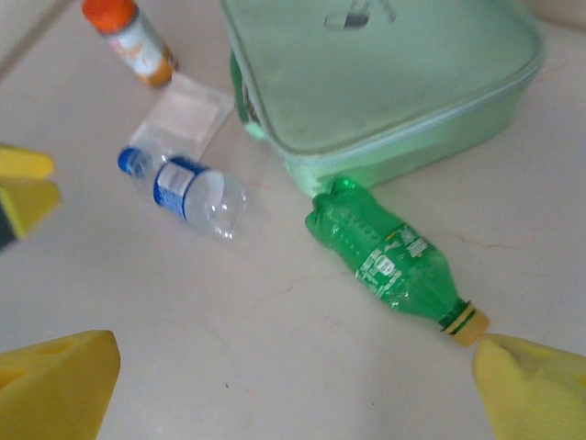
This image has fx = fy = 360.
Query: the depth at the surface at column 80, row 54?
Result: Approx. 20.2 inches
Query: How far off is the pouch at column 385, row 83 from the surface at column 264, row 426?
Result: Approx. 11.9 inches
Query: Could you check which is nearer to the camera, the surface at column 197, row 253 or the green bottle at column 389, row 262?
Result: The green bottle at column 389, row 262
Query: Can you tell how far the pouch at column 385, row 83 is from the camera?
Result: Approx. 11.2 inches
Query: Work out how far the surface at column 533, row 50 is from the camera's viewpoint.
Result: Approx. 10.4 inches
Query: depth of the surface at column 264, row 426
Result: Approx. 12.0 inches
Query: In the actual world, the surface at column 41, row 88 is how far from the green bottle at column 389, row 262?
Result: Approx. 21.3 inches
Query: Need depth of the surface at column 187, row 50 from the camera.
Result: Approx. 18.4 inches
